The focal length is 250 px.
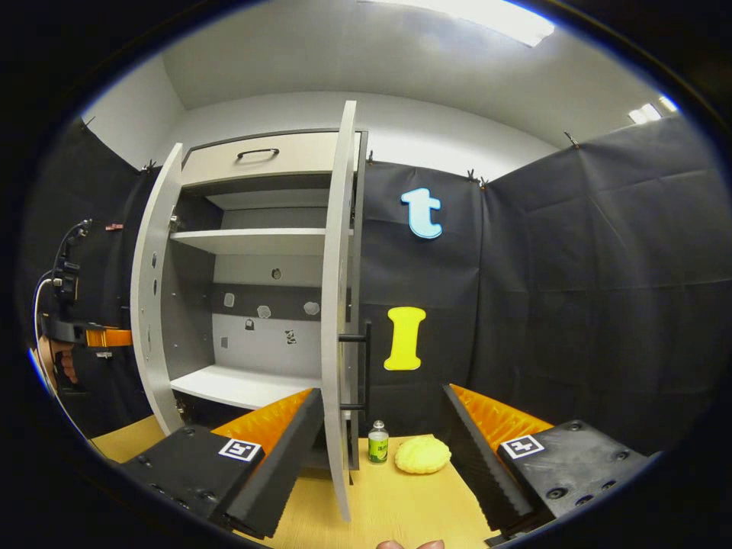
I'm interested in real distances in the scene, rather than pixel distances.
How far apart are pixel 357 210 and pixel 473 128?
6.103 ft

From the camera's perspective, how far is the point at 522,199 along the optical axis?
32.14 inches

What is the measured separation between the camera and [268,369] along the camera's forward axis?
637 millimetres

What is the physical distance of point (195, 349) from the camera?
1.714 feet

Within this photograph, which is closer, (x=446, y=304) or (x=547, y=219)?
(x=547, y=219)

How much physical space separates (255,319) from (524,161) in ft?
7.35

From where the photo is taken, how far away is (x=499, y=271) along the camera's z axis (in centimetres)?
90.6

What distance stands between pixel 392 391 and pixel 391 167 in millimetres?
1093

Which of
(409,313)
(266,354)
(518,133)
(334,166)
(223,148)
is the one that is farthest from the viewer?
(518,133)

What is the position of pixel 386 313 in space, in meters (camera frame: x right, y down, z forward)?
(0.079, 0.165, 0.909)

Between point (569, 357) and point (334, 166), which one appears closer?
point (334, 166)

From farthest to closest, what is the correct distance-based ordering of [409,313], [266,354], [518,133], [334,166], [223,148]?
[518,133], [409,313], [266,354], [223,148], [334,166]

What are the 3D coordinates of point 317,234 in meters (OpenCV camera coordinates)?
(-0.090, -0.084, 0.440)

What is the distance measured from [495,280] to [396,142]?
1.20 m

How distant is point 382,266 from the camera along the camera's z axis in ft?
3.06

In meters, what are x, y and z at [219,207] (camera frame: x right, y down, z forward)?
(-0.445, -0.232, 0.616)

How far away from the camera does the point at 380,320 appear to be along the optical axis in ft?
2.96

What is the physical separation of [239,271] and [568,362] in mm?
1067

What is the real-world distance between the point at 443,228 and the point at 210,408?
1104mm

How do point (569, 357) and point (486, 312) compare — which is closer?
point (569, 357)

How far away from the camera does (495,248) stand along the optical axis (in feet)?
3.10

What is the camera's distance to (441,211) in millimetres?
1005

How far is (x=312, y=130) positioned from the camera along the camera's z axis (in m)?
0.48
